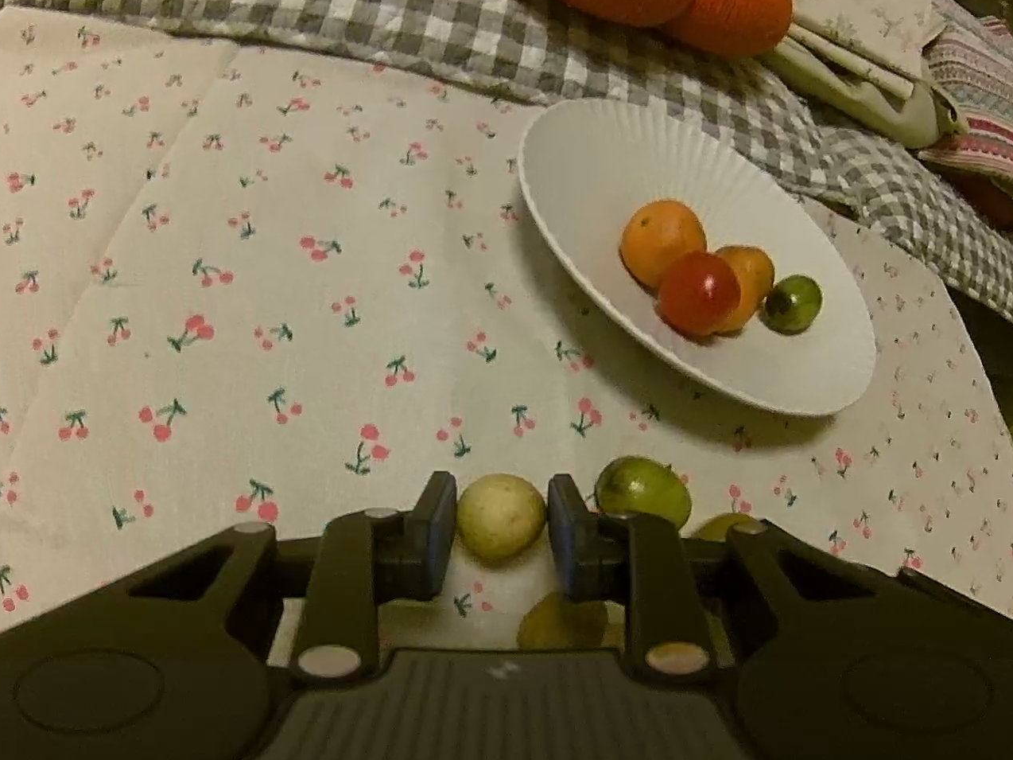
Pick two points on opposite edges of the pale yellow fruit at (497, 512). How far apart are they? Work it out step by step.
True size ~ 2.3 cm
Opposite edges: (478, 480), (521, 551)
Apparent size = sqrt((521 - 478)**2 + (551 - 480)**2) = 83 px
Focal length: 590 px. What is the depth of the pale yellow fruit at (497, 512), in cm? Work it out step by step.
Distance from the camera = focal length * true size / apparent size = 590 * 2.3 / 83 = 16.3 cm
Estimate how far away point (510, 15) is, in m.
0.340
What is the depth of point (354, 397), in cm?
19.9
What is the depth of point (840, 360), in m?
0.265
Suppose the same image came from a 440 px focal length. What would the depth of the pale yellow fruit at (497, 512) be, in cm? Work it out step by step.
Distance from the camera = focal length * true size / apparent size = 440 * 2.3 / 83 = 12.2 cm
